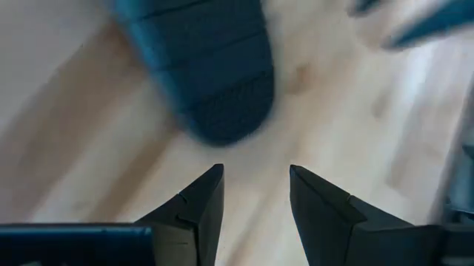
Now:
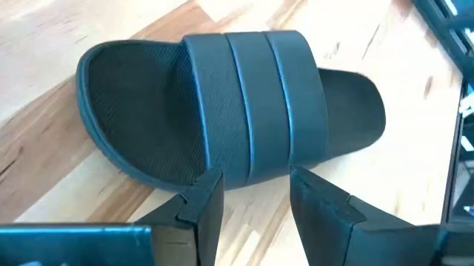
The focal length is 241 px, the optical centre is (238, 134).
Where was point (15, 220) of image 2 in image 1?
[51, 194]
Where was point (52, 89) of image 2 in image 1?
[53, 78]
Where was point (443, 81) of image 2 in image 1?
out of view
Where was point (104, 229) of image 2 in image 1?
on the gripper
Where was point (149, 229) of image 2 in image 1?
on the gripper
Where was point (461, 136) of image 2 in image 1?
out of view
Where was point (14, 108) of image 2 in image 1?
[25, 100]
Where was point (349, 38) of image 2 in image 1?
out of view
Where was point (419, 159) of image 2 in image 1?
[438, 102]
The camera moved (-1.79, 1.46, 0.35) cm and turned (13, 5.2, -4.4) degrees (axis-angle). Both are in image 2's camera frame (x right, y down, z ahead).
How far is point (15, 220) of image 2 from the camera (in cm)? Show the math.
Match in image 1: (51, 194)
Lens distortion: small
Corrected for the turn = (51, 194) rotated by (-13, -5.2, 4.4) degrees = (-13, 246)
Disparity in x = -13 - 15 = -28 px
Pixels from centre = -13 - 238 = -251 px
Depth = (focal length * move right - pixels from centre * move ahead) / disparity = (241 * (-1.79) - (-251) * 0.35) / (-28) = (-431.39 - (-87.85)) / (-28) = -343.54 / (-28) = 12.3 cm
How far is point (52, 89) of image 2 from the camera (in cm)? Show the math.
Match in image 1: (53, 78)
Lens distortion: small
Corrected for the turn = (53, 78) rotated by (-13, -5.2, 4.4) degrees = (26, 116)
Disparity in y = 116 - 89 = 27 px
Pixels from centre = 116 - 134 = -18 px
Depth = (focal length * move down - pixels from centre * move ahead) / disparity = (241 * 1.46 - (-18) * 0.35) / 27 = (351.86 - (-6.3)) / 27 = 358.16 / 27 = 13.3 cm
